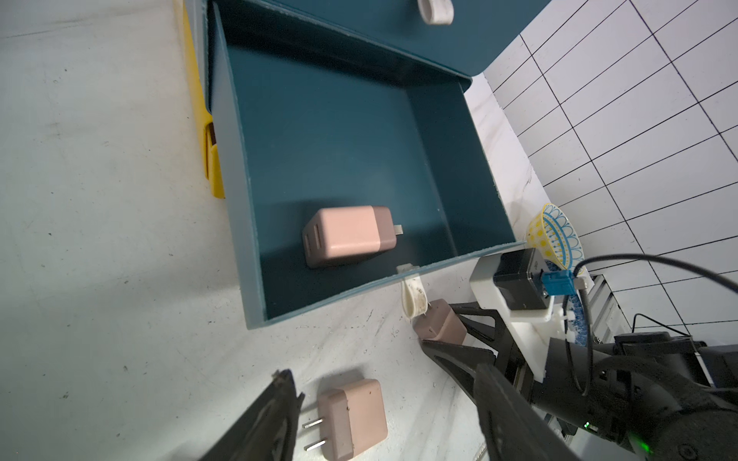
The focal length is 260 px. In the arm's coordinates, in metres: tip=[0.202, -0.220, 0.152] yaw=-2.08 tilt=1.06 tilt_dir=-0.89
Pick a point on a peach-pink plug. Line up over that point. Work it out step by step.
Peach-pink plug: at (347, 236)
Going straight down, the gripper lands at: (279, 375)
Gap right in the image ≈ -0.008 m, ignoring height (the point only appears right of the landing spot because of the viewpoint)
Gap up in the image ≈ 0.058 m
Image right, in the arm's axes = (cos(yaw), sin(yaw)) = (cos(-2.08), sin(-2.08)) = (-0.487, -0.873)
Image up, in the arm's axes = (-sin(yaw), cos(yaw)) = (0.873, -0.487)
Move = gap right × image right + gap up × image up = -0.008 × (-0.487, -0.873) + 0.058 × (0.873, -0.487) = (0.055, -0.021) m
New position = tip + move = (0.202, -0.220) + (0.055, -0.021) = (0.257, -0.241) m
Distance to move = √(0.055² + (-0.021)²) = 0.059 m
Already lined up (within 0.02 m)? 0.059 ≥ 0.02, so no
